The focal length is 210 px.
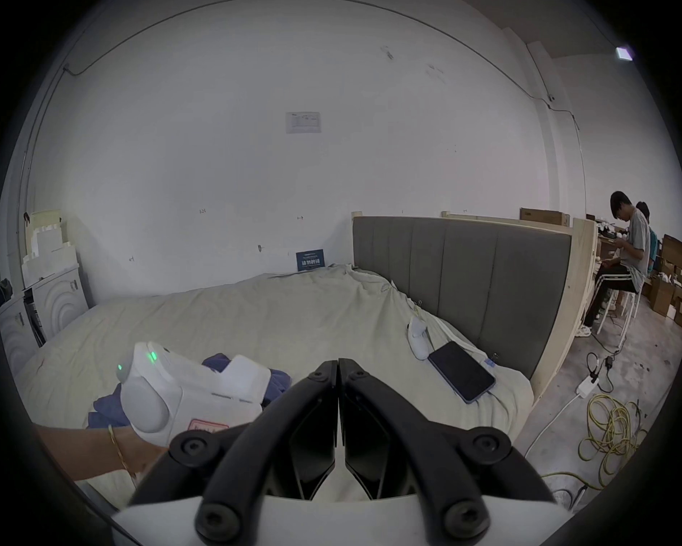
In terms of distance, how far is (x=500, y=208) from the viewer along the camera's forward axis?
1788 mm

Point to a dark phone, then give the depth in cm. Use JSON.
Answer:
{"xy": [463, 372], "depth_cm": 34.9}

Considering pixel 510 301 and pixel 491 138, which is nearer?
pixel 510 301

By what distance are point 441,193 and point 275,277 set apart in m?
1.438

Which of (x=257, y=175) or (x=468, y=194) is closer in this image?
(x=257, y=175)

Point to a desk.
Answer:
[607,242]

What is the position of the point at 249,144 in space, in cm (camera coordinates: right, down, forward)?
(-55.7, -78.1, 100.9)

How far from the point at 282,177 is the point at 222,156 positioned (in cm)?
41.7

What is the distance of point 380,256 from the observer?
2.926 feet

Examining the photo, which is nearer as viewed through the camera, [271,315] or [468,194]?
[271,315]

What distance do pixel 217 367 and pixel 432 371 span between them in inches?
19.58

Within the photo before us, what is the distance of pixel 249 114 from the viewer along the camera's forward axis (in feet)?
3.104

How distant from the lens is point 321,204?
1.243 metres

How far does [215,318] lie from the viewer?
670mm

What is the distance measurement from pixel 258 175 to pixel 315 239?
1.772 feet

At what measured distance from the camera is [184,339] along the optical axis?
529mm

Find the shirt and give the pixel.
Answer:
(107, 407)

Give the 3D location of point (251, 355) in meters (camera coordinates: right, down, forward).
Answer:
(-0.235, 0.216, 0.479)

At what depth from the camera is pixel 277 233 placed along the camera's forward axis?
1207mm

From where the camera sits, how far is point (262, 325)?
0.624 m
